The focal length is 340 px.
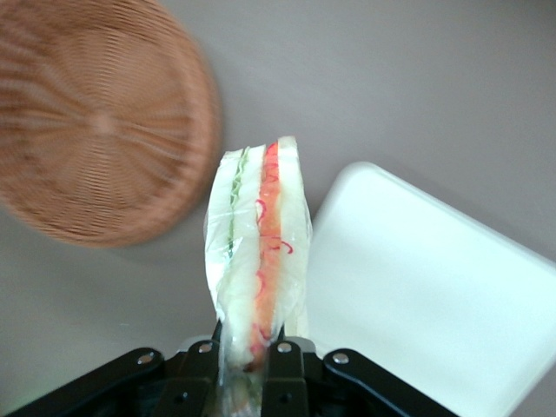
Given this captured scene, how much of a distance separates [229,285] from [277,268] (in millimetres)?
21

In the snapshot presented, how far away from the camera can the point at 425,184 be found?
1.384 ft

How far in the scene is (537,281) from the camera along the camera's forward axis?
17.32 inches

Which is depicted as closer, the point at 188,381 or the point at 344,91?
the point at 188,381

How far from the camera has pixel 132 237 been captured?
39.9cm

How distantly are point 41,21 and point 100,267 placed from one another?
298mm

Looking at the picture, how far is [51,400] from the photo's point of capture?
3.57 inches

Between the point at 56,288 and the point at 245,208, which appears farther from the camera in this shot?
the point at 56,288

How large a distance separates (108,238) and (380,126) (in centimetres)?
35.2

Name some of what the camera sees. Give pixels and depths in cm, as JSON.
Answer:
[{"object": "sandwich", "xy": [257, 261], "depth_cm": 14.2}]

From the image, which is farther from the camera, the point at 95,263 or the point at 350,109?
the point at 95,263

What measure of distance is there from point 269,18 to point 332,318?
385 millimetres

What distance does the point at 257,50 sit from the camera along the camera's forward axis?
0.397 metres

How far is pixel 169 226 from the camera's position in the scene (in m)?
0.414

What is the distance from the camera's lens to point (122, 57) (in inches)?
15.46

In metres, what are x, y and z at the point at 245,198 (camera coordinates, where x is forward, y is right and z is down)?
(0.163, -0.017, -0.007)

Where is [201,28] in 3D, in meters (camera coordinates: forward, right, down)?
(0.394, -0.093, -0.217)

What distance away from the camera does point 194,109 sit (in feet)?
1.277
